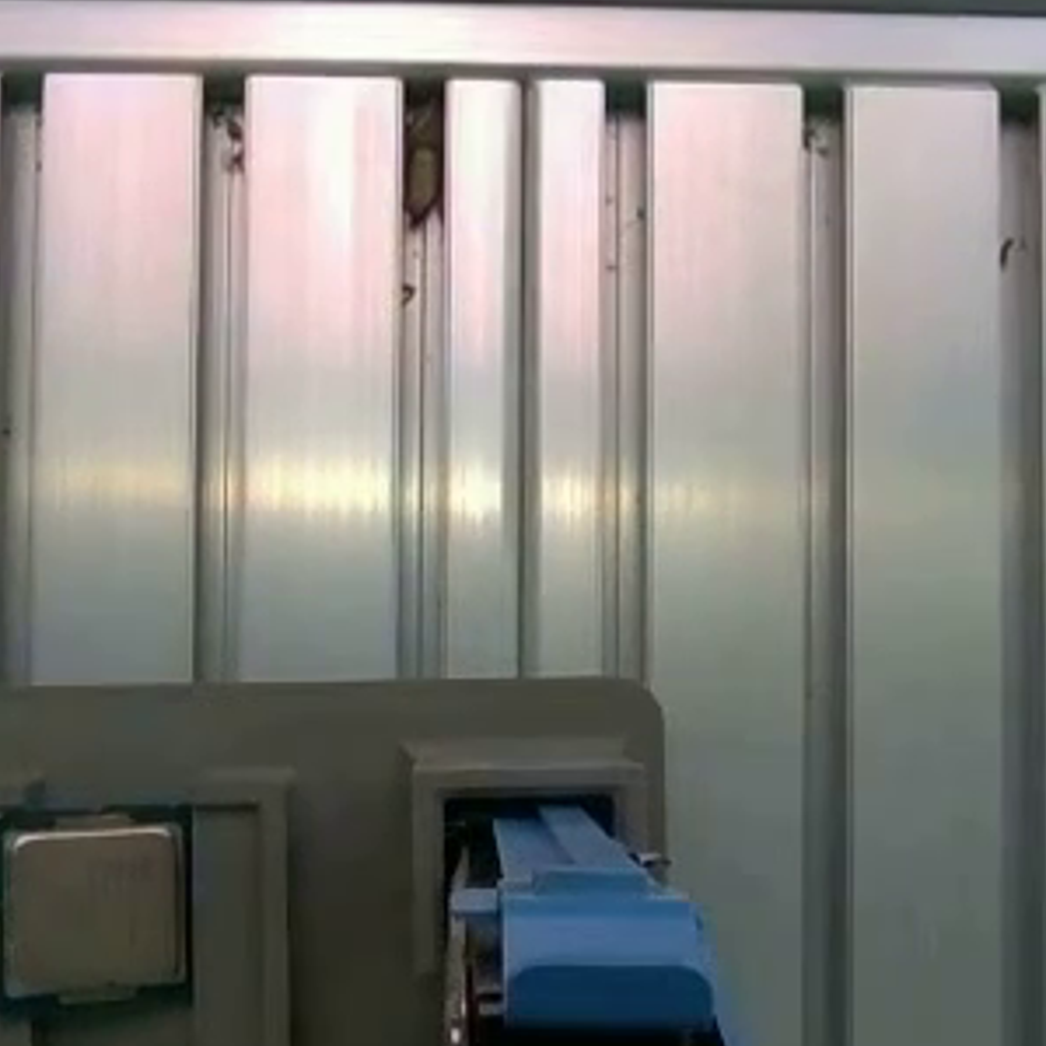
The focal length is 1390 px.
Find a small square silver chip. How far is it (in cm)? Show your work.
Location: (92, 886)
Opposite edges: (94, 816), (94, 998)
Apparent size = 998 - 816 = 182 px
Actual size ≈ 3.3 cm
Distance from the camera = focal length * actual size / apparent size = 1390 * 3.3 / 182 = 25.2 cm
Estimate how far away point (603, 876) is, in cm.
13.8
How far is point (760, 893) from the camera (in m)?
0.274
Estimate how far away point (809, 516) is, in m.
0.278
